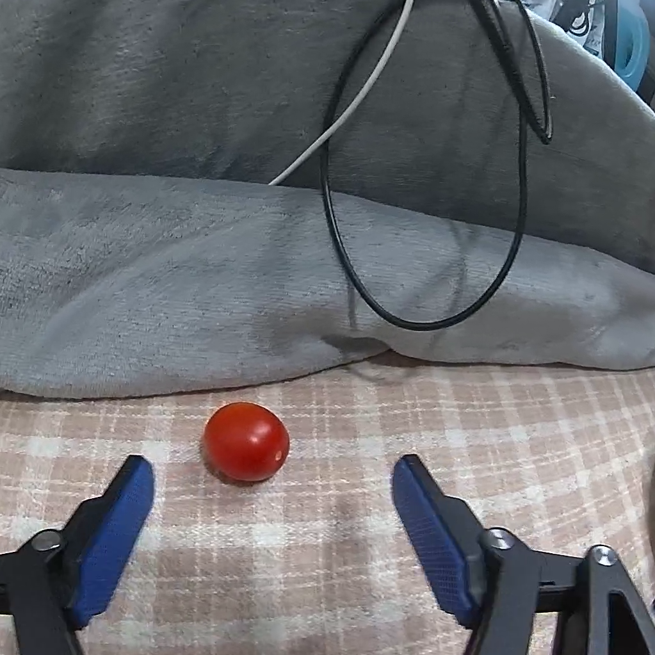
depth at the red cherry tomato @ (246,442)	14 centimetres
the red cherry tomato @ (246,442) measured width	3 centimetres
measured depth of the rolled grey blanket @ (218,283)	16 centimetres
